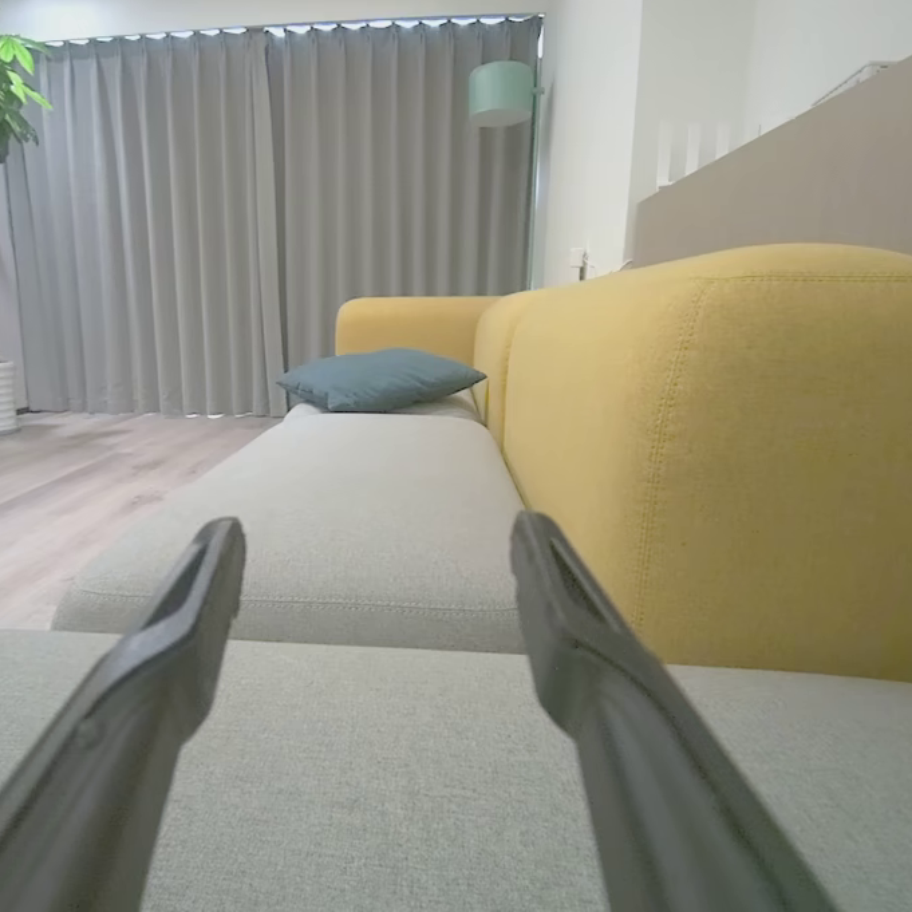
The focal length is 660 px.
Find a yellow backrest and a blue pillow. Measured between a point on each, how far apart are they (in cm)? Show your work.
Yellow backrest: pixel (757, 391), depth ≈ 52.4 cm
Blue pillow: pixel (382, 381), depth ≈ 180.1 cm
Gap across the image ≈ 34.1 cm
Depth gap = 180.1 − 52.4 = 127.7 cm
Total distance = √(gap across the image² + depth gap²) = √(34.1² + 127.7²) = 132.2 cm
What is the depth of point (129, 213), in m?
3.775
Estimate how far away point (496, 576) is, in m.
0.705
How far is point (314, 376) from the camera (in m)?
1.890
